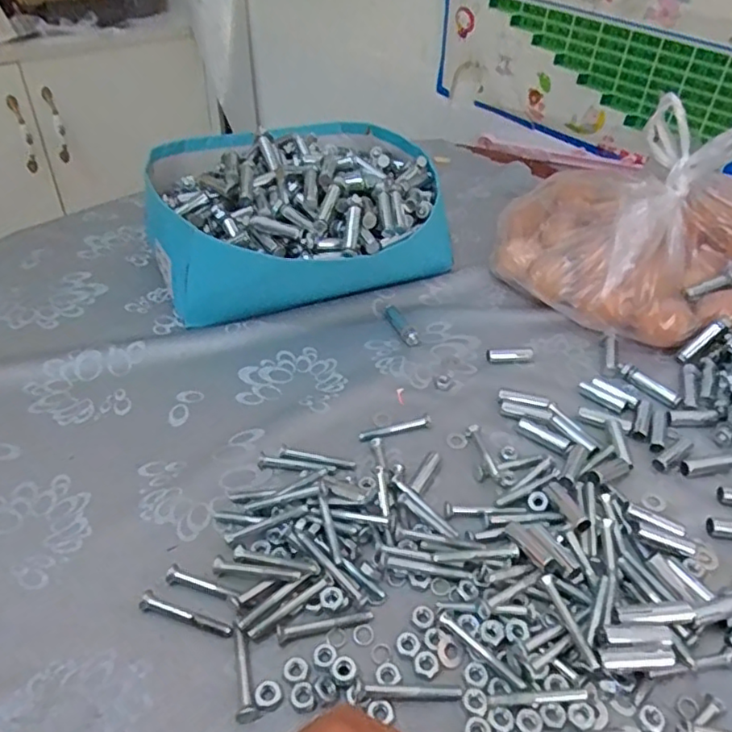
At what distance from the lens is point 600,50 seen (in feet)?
2.450

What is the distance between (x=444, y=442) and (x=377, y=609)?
0.468 feet

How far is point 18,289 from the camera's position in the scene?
598mm

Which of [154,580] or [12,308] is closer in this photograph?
[154,580]

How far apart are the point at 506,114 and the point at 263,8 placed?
0.651 m

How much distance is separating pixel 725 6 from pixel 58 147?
44.51 inches

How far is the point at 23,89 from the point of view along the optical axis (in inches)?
42.97

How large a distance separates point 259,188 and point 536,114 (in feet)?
1.583

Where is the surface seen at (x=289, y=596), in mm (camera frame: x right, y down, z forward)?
(-44, 133, 352)

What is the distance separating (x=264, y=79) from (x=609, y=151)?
0.803 meters

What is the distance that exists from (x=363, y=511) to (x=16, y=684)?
211 millimetres

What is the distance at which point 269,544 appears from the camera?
38.3 cm

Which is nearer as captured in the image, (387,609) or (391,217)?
(387,609)

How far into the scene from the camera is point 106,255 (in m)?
0.649

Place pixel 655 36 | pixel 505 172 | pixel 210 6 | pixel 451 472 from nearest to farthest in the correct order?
pixel 451 472, pixel 655 36, pixel 505 172, pixel 210 6

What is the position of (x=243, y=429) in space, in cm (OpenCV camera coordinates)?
(-9.2, 4.8, 46.0)

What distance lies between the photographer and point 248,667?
33.0cm

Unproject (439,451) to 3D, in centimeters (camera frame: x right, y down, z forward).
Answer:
(5.5, 6.3, 45.3)

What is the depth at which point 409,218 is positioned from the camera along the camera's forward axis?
546 millimetres

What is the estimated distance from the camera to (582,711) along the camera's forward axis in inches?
12.42

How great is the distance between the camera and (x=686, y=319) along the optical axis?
1.724 feet

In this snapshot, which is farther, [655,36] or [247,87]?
[247,87]

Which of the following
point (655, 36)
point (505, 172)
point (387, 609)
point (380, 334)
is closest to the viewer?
point (387, 609)
